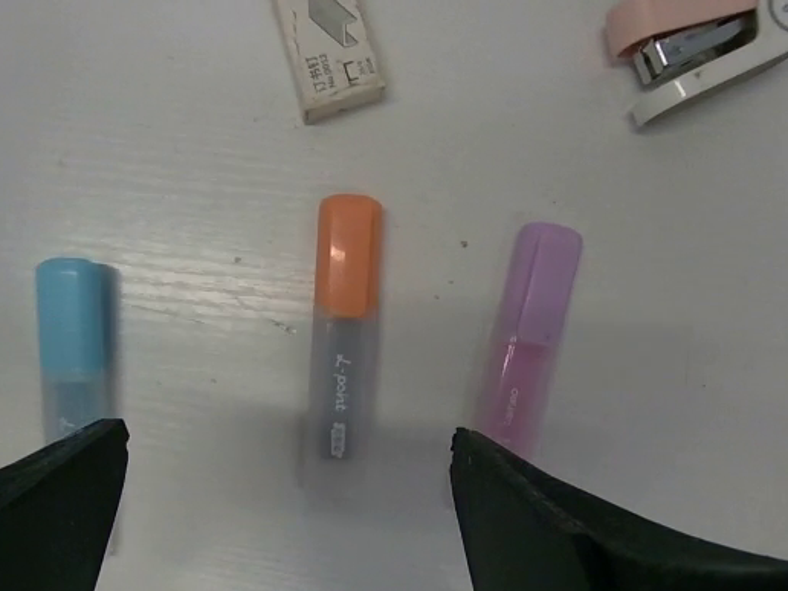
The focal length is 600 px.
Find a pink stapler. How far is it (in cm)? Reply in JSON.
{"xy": [691, 46], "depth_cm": 20.6}
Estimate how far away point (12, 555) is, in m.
0.095
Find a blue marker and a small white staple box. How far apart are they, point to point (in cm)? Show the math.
Blue marker: pixel (72, 286), depth ≈ 21.9 cm
Small white staple box: pixel (327, 38), depth ≈ 21.2 cm
Difference in the image plane ≈ 12.7 cm
Depth difference = 21.9 - 21.2 = 0.7 cm
Straight-line distance = √(difference in the image plane² + depth difference²) = √(12.7² + 0.7²) = 12.7 cm
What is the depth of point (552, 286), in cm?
21.8
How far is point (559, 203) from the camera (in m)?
0.229
